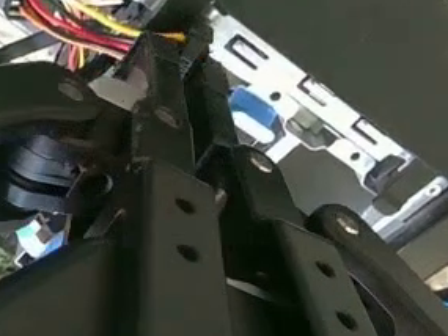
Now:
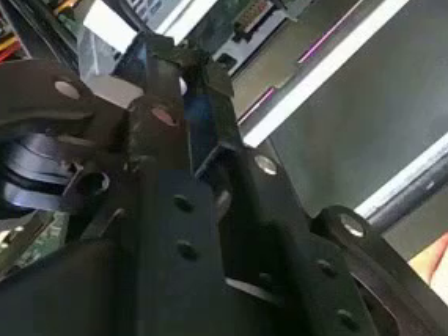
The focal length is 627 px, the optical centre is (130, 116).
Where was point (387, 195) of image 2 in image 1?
hidden
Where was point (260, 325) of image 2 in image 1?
on the gripper
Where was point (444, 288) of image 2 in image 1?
out of view
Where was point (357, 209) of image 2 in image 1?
hidden
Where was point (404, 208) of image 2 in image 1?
out of view
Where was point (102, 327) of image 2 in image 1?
on the gripper
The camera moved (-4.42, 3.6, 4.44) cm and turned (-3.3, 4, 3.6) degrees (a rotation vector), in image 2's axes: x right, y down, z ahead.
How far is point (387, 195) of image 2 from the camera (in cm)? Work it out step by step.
Same point in image 1: hidden, so can't triangulate
Depth by eye ≈ 18.9 cm
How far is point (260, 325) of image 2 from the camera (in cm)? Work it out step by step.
Same point in image 1: it moves with the camera, so can't triangulate
Depth by eye ≈ 8.5 cm
